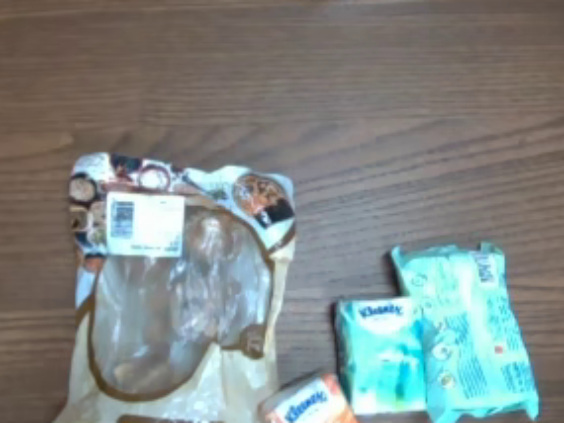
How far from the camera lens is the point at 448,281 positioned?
0.430 m

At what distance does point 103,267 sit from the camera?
41.1 centimetres

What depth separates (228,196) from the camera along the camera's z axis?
1.398ft

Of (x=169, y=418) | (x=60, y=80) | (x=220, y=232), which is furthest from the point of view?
(x=60, y=80)

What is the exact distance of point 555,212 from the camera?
472 mm

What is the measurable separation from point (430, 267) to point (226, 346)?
0.475ft

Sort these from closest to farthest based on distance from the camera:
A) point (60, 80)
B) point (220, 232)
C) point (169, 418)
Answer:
point (169, 418) → point (220, 232) → point (60, 80)

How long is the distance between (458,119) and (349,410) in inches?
8.84

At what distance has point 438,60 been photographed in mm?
485

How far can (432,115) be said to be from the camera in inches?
18.75

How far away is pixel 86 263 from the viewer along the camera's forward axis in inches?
16.35

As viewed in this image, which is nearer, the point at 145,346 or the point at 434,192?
the point at 145,346

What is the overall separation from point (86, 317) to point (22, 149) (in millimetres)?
126

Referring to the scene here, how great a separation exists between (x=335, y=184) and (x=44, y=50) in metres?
0.228

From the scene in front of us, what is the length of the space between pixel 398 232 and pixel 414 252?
18mm

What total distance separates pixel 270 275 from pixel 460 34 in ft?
0.767

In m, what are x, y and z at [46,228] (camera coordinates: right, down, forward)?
(-0.161, 0.012, 0.434)

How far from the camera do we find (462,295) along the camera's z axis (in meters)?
0.431

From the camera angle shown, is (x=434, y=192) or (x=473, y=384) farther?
(x=434, y=192)

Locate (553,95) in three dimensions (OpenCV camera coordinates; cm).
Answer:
(20.3, -8.6, 48.9)

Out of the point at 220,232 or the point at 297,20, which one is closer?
the point at 220,232

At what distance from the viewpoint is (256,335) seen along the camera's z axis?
0.419 meters

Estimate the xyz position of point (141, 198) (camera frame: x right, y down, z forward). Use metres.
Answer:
(-0.090, -0.008, 0.411)
